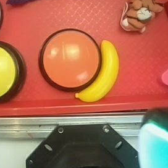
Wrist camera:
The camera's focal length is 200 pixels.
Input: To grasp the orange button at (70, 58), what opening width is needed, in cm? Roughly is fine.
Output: About 8 cm
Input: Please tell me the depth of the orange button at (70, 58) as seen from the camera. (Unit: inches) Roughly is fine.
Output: About 10 in
